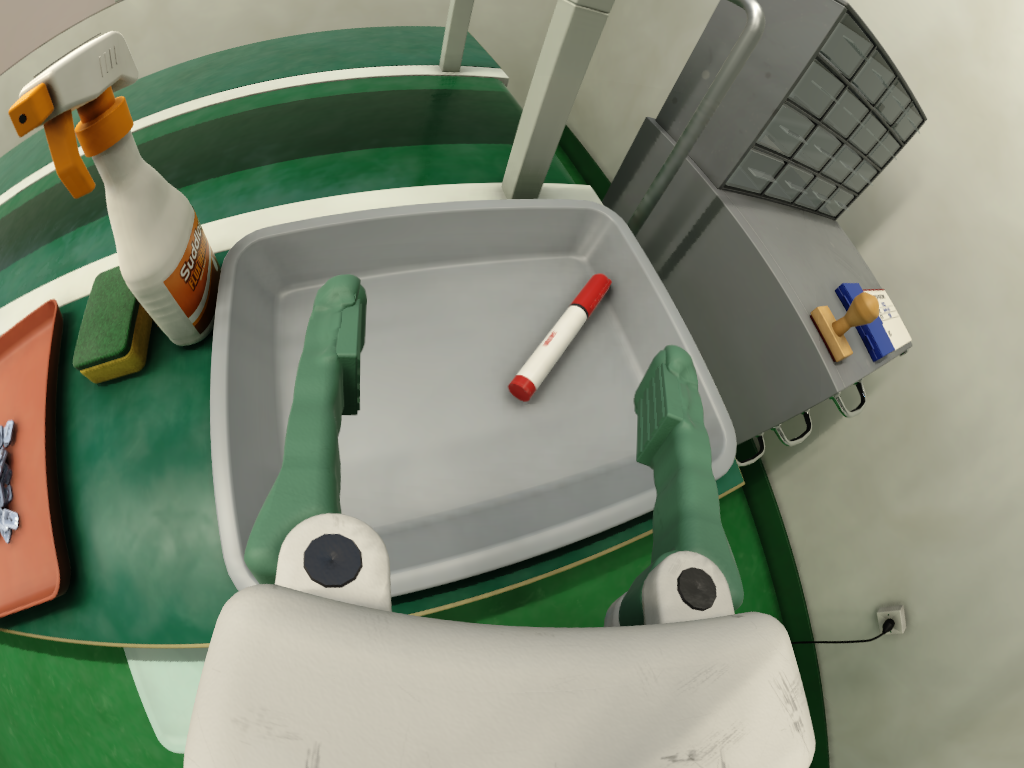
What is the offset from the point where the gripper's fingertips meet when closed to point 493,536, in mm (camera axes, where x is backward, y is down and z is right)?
(-62, 95, -10)

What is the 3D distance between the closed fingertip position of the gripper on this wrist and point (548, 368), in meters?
0.14

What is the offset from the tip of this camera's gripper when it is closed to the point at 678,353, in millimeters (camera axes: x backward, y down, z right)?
(8, 4, 57)

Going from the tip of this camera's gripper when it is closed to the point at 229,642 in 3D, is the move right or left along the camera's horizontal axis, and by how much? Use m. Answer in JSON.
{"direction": "left", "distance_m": 0.031}

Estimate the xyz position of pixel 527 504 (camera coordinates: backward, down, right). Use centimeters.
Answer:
(-22.8, 7.2, 0.9)

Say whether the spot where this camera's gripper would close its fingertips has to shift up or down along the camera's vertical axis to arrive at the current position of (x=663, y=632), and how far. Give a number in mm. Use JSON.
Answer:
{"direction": "down", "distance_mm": 49}

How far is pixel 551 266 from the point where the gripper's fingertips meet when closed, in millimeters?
216

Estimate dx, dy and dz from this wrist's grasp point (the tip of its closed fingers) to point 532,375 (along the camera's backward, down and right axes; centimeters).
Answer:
(-12.4, 0.9, 1.4)

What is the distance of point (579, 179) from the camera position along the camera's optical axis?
167.9 centimetres

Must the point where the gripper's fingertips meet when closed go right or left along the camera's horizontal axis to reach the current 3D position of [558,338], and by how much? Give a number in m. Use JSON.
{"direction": "right", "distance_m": 0.033}

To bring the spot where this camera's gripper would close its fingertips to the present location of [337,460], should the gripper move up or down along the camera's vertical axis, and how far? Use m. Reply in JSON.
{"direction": "down", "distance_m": 0.031}

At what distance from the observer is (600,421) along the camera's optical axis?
0.28 metres

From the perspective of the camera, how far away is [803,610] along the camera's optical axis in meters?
0.90

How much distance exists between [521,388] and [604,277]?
13.0 cm

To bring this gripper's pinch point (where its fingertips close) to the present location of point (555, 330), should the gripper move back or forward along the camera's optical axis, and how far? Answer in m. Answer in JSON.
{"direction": "forward", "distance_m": 0.146}

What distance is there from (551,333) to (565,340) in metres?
0.01

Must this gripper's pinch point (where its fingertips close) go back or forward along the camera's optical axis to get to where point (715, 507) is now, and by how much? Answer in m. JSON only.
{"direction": "back", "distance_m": 0.052}

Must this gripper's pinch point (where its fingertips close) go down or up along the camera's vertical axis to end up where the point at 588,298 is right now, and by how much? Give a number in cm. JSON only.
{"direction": "up", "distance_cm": 5.2}

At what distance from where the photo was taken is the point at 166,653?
0.31m

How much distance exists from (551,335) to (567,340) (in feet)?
0.04
